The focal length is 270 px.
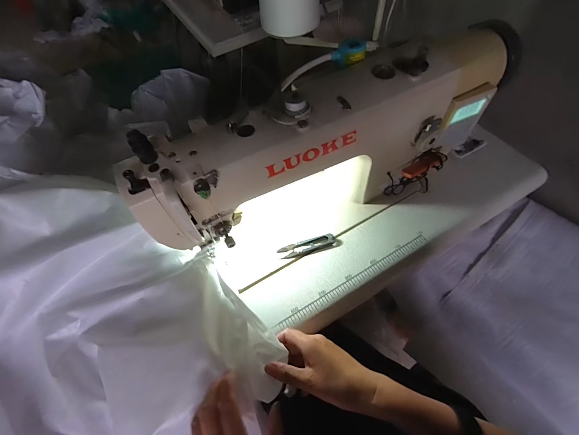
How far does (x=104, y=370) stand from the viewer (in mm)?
350

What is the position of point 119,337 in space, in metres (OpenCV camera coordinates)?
(-0.235, 0.165, 0.374)

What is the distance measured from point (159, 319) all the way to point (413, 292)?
58.8 cm

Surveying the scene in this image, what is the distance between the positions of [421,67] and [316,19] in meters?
0.460

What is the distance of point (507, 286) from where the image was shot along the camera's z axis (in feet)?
2.000

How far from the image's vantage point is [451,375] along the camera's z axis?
625mm

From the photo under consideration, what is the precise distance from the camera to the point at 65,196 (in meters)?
0.457

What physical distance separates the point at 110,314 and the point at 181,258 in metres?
0.124

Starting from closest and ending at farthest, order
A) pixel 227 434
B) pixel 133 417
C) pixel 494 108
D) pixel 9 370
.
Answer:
pixel 227 434 → pixel 133 417 → pixel 9 370 → pixel 494 108

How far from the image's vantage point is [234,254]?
48.1 cm

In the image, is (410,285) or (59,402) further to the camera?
(410,285)

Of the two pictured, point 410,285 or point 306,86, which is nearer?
point 306,86

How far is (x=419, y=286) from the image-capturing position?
67.6 centimetres

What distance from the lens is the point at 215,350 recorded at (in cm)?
35.8

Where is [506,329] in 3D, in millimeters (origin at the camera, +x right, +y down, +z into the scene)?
(461, 238, 574)

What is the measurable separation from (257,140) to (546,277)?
0.731 m

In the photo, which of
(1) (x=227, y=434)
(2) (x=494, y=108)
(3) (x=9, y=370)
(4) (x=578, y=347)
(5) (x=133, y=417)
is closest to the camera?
(1) (x=227, y=434)

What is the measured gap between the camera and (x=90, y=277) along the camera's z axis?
437mm

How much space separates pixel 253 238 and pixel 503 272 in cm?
58.7

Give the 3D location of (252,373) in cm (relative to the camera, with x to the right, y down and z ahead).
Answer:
(-4.6, 19.4, 33.8)

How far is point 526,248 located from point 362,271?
0.497 metres

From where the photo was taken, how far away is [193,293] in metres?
0.407

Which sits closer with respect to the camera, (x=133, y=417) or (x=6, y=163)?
(x=133, y=417)
